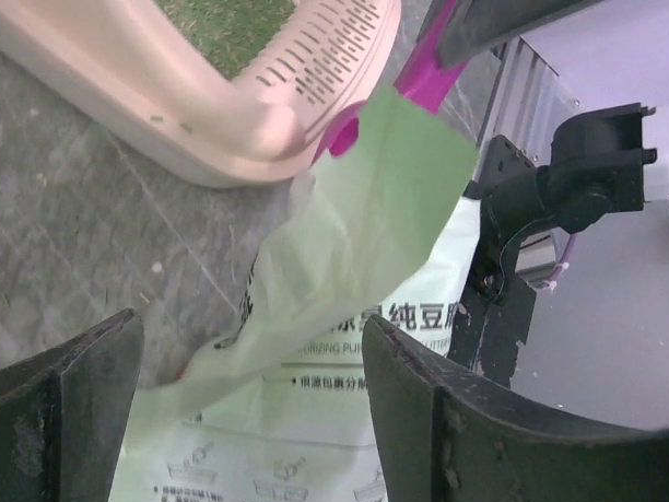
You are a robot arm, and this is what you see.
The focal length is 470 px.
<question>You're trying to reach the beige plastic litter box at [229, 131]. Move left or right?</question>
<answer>left</answer>
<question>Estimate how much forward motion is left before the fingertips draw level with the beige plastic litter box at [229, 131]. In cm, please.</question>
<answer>14.6</answer>
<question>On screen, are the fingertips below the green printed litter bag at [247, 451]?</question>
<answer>no</answer>
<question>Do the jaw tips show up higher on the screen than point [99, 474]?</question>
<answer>yes</answer>
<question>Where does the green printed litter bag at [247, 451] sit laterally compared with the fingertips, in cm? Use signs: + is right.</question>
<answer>-0.5</answer>
